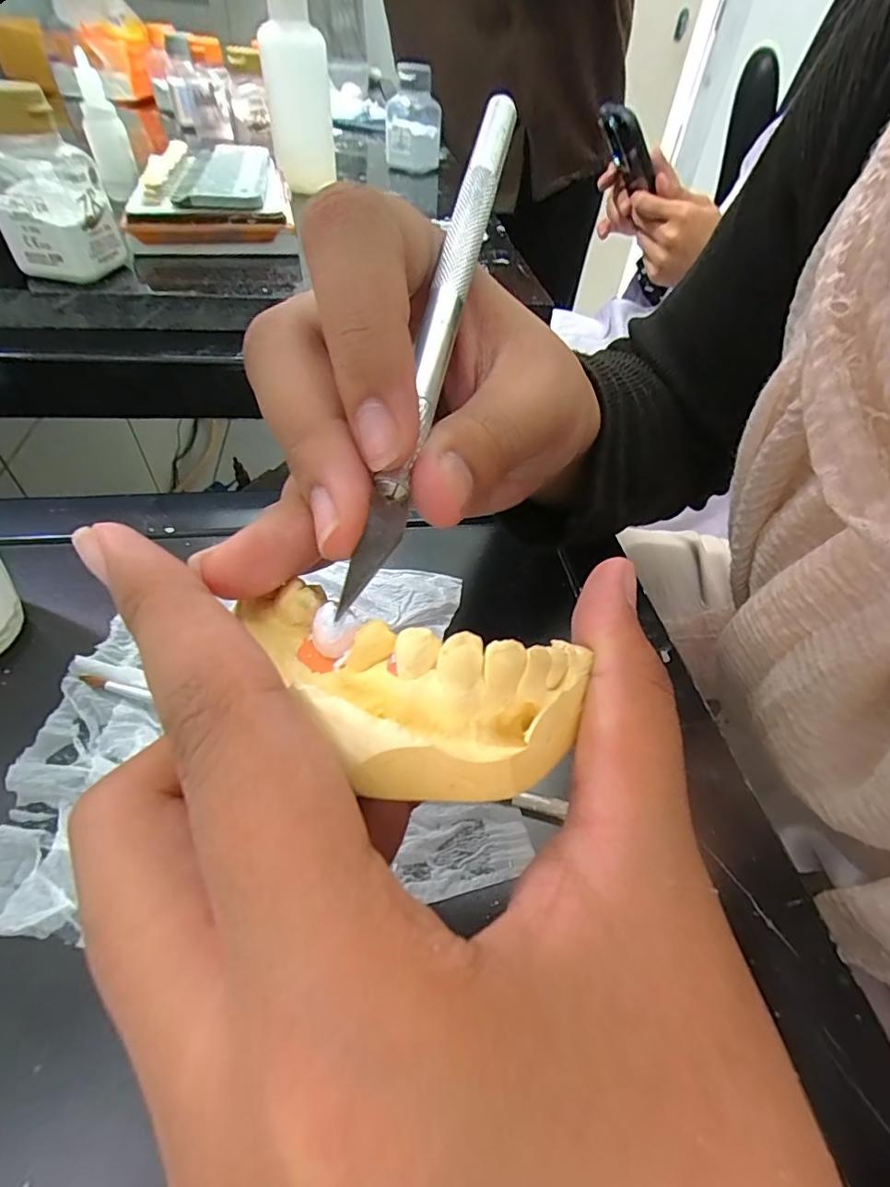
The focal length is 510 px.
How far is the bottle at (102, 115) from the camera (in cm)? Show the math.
Endpoints: (76, 46), (128, 198)
Real size ≈ 10.6 cm
Apparent size = √((128 − 76)² + (198 − 46)²) = 161 px
Distance = focal length × real size ÷ apparent size = 510 × 10.6 ÷ 161 = 33.6 cm
